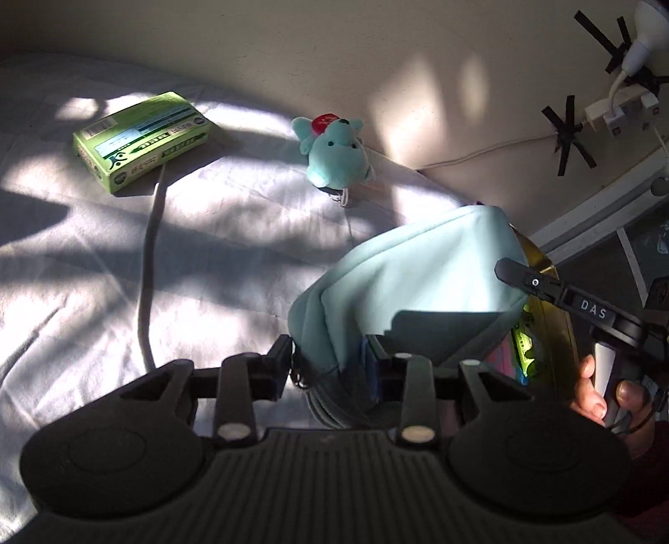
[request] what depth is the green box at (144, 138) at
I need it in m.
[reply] 0.23
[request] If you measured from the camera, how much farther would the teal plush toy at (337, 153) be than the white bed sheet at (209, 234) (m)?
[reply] 0.08
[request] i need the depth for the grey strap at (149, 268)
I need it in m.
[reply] 0.21
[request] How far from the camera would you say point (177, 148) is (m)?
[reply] 0.26
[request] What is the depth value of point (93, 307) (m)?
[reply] 0.18
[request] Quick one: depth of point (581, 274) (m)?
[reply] 0.58
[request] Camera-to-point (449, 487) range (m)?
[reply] 0.04
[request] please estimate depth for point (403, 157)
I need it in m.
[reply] 0.51
